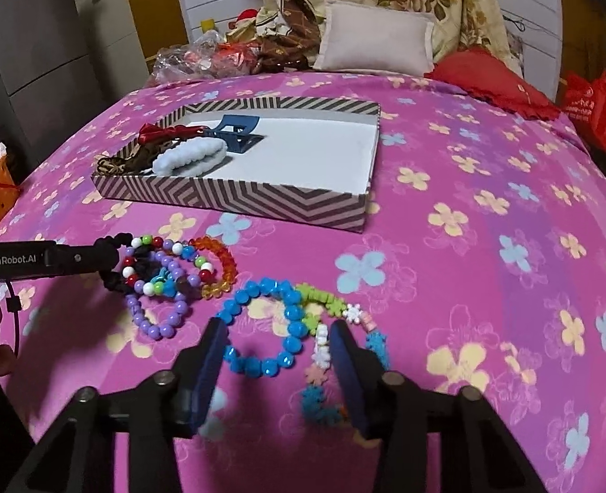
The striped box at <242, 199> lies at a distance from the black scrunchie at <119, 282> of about 12.1 cm.
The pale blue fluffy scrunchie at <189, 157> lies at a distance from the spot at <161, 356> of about 20.8 cm.
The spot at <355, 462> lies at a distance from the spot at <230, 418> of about 7.1 cm.
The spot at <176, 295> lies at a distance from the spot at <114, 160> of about 23.3 cm.
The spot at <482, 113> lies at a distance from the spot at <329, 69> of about 56.4 cm.
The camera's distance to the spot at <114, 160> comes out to 27.2 cm.
